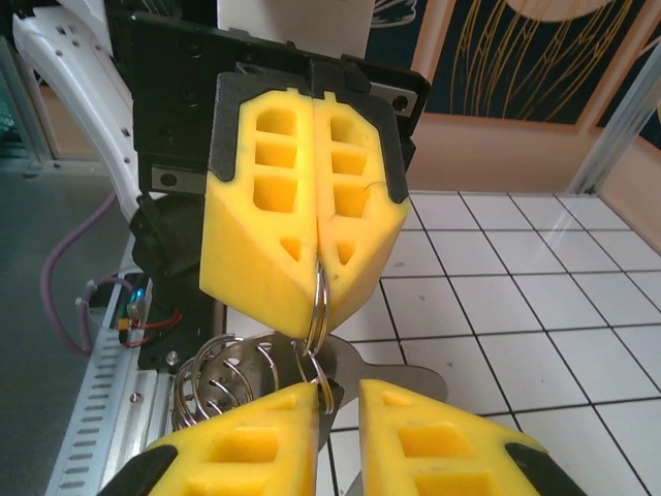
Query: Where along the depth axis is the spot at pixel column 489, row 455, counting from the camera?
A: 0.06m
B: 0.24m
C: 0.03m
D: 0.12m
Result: A
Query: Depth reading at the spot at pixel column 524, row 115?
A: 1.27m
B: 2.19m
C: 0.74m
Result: C
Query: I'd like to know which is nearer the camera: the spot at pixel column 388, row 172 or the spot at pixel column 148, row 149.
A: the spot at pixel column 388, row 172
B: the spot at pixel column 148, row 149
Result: A
